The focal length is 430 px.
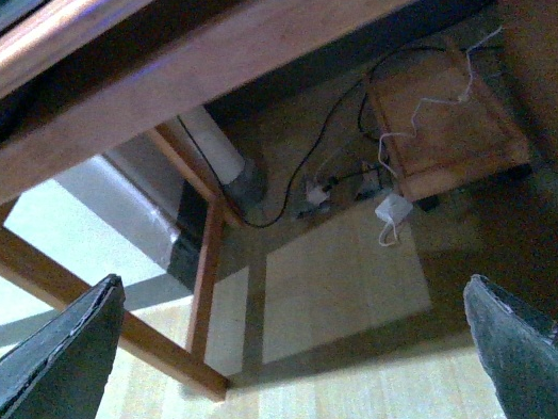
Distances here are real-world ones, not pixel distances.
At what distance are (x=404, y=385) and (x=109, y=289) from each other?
771 millimetres

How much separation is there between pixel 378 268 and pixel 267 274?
10.18 inches

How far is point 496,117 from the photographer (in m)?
0.876

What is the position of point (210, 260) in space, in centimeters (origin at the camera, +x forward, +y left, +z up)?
(102.1, 16.6, -12.3)

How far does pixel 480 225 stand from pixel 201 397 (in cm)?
67.4

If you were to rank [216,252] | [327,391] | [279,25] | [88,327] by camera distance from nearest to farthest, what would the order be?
[88,327] < [279,25] < [327,391] < [216,252]

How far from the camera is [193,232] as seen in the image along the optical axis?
3.611 ft

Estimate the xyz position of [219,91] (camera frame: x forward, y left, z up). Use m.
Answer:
(0.314, 0.044, 0.089)

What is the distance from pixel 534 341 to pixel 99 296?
0.085 metres

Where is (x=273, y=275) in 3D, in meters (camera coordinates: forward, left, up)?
(0.999, 0.015, -0.154)

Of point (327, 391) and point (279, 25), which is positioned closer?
point (279, 25)

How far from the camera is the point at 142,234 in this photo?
980 millimetres

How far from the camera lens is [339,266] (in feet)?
3.092

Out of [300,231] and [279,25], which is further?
[300,231]

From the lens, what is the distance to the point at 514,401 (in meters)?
0.088

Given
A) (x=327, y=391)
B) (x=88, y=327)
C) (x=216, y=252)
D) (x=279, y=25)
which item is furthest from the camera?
(x=216, y=252)

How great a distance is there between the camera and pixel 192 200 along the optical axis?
111.3 cm

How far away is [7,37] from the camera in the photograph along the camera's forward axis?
0.314 metres

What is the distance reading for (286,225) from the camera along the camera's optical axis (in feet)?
3.489

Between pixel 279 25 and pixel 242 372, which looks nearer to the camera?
pixel 279 25

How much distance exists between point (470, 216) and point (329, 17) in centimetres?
71.6

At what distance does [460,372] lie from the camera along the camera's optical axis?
730 mm

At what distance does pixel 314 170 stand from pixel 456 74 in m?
0.404
